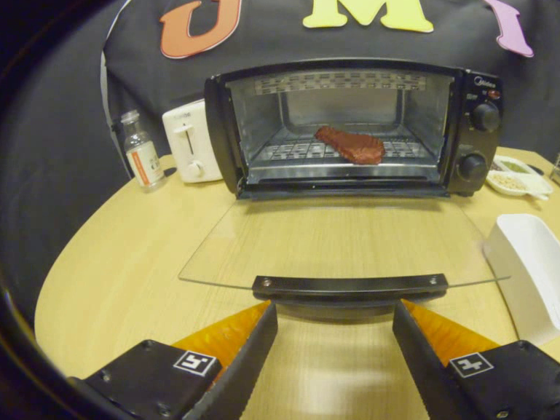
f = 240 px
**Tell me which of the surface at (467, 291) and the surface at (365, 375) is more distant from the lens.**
The surface at (467, 291) sits farther back.

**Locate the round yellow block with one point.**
I can't find the round yellow block in this picture.

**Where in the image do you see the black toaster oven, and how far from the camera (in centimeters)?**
(354, 128), 43 cm

